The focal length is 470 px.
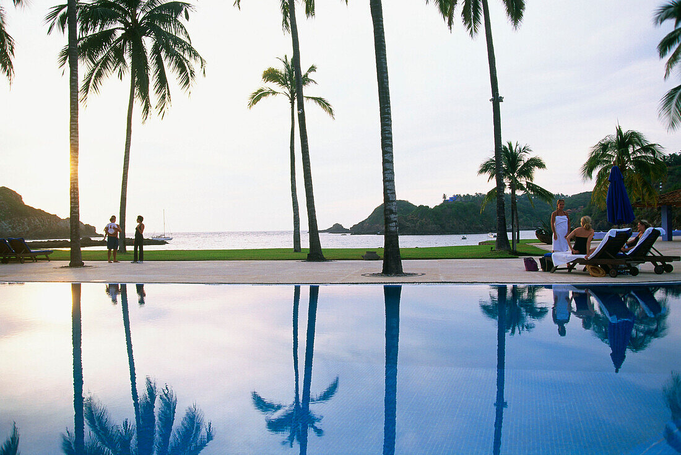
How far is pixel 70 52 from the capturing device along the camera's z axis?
16031mm

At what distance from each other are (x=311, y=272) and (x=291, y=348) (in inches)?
307

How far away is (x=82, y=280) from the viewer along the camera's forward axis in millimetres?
11531

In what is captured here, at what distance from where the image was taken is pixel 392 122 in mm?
13289

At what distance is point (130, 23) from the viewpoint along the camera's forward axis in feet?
71.7

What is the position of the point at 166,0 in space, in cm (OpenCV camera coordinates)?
(-815, -1060, 2211)

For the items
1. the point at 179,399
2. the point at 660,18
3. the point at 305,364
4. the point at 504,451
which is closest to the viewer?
the point at 504,451

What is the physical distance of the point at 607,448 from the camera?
100 inches

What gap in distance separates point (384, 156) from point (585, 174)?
2642cm

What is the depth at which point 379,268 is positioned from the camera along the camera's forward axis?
13609 millimetres

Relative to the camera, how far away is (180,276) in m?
12.0

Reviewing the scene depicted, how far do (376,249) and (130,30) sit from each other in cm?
1564

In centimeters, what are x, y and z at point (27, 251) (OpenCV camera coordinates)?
(-1264, 95, 1909)

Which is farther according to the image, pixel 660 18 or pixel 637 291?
pixel 660 18

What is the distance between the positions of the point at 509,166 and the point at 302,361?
39869 millimetres

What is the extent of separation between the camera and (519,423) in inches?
114

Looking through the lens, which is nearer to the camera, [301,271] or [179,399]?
[179,399]

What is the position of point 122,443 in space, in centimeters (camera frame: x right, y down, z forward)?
(-126, 125, 273)

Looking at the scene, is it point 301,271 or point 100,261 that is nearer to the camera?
point 301,271

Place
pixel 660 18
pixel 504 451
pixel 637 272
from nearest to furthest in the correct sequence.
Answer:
pixel 504 451 → pixel 637 272 → pixel 660 18

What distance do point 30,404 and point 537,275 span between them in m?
10.3

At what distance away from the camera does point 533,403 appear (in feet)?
10.6

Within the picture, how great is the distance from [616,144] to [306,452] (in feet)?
118
